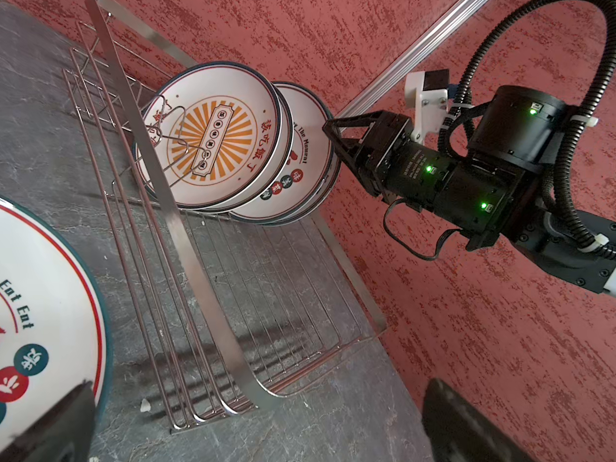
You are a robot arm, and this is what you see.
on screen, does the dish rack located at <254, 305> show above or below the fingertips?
above
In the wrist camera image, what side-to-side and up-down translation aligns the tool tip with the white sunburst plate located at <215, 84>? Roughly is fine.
left 48 mm and up 35 mm
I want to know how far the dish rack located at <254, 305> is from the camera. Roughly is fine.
432 mm
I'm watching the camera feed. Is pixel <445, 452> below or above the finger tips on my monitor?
below
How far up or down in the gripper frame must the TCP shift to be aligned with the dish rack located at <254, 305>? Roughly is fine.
down 209 mm
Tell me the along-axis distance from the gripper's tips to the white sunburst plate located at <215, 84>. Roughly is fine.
368 mm
